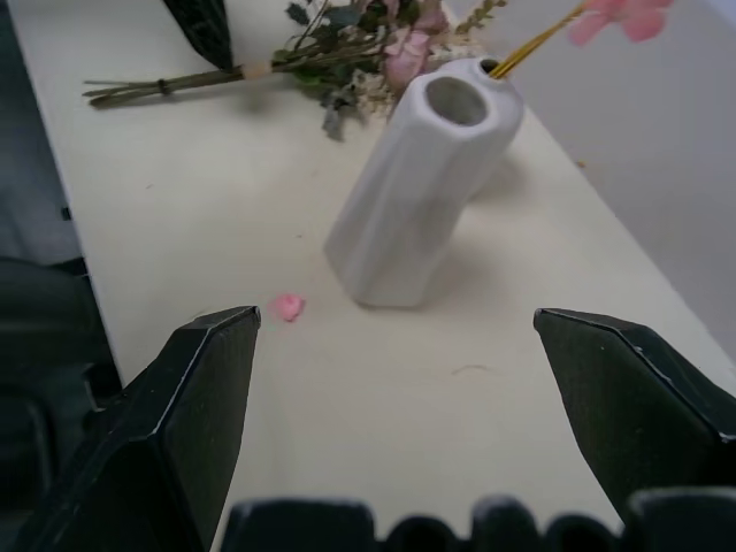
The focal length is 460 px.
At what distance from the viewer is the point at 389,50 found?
0.355m

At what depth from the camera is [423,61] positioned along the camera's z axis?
35.5 cm

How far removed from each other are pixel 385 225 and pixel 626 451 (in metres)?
0.180

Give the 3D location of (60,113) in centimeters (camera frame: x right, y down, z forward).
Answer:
(-21.6, -11.5, 32.1)

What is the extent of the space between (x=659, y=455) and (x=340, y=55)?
37.3 centimetres

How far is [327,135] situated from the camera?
0.367 meters

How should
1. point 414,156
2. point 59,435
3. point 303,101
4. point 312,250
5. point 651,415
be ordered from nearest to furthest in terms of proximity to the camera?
point 651,415 → point 414,156 → point 312,250 → point 303,101 → point 59,435

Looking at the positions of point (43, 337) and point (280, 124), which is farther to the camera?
point (43, 337)

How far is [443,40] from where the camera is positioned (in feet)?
1.238

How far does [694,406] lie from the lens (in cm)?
6.0

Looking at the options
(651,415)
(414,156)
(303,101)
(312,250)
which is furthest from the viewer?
(303,101)

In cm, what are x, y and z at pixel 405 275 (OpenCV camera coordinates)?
(2.4, 0.0, 27.0)

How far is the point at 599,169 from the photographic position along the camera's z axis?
1.395ft

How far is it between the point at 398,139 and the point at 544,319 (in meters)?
0.130

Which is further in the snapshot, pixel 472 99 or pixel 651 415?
pixel 472 99

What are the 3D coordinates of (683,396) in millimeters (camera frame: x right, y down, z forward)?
(44, 17, 62)

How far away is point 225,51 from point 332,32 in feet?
0.310

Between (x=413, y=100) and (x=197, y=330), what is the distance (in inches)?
6.18

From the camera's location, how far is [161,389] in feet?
0.206

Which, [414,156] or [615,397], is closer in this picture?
[615,397]

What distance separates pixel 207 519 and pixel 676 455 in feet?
0.222

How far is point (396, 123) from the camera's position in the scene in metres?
0.210

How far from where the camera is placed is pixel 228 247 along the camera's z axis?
0.301 m
